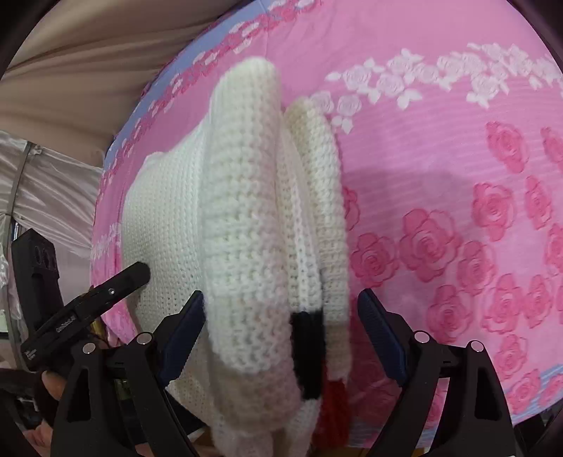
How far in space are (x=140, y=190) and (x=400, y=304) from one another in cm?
21.3

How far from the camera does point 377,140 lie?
0.397 feet

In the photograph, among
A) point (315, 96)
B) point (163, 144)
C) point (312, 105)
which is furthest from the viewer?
point (163, 144)

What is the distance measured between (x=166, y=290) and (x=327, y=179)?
0.425 ft

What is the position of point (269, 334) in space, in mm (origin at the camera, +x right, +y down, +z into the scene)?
(-5, 38, 76)

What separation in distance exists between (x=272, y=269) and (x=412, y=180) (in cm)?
9.5

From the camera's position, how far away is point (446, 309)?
3.47 inches

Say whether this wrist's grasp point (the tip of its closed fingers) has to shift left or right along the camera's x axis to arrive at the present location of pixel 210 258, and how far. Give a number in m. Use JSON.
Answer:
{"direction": "left", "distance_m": 0.029}

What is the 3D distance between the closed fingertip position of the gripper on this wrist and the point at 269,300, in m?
0.052

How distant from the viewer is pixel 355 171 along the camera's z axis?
0.128m

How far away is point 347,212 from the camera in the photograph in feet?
0.422

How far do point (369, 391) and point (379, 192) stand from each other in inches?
4.88

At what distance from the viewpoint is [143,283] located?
148mm

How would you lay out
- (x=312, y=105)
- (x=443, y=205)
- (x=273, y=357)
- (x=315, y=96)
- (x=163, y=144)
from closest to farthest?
(x=273, y=357)
(x=443, y=205)
(x=312, y=105)
(x=315, y=96)
(x=163, y=144)

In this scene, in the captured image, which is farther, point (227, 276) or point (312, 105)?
point (312, 105)

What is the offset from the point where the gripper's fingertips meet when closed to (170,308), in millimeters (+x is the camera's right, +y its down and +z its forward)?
(-81, 17, 5)

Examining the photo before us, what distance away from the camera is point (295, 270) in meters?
0.092

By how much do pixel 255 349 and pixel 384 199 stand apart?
104 mm

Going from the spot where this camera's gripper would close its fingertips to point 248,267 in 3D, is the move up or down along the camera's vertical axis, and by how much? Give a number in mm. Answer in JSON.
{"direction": "up", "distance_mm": 24}

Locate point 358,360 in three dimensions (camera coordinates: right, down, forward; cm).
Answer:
(4.6, 7.7, 11.0)

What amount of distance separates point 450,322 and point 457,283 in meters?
0.022

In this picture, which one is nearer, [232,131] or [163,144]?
[232,131]

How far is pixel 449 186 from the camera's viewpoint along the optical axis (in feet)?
0.311

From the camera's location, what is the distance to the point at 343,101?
0.136m

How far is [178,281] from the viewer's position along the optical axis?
0.127 metres

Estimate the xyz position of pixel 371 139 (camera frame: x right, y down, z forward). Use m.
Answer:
(0.058, -0.061, 0.123)

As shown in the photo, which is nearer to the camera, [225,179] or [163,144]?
[225,179]
